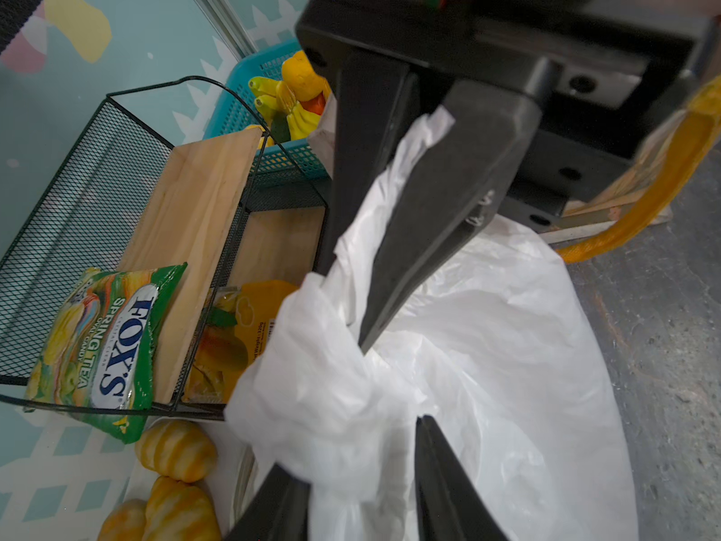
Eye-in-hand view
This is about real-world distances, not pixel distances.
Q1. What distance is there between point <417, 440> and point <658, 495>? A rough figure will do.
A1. Roughly 30 cm.

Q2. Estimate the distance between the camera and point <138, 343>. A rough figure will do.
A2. Roughly 25 cm.

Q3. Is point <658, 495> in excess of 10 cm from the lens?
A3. Yes.

